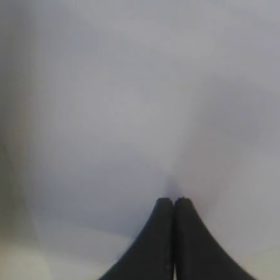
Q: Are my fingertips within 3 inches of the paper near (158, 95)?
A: yes
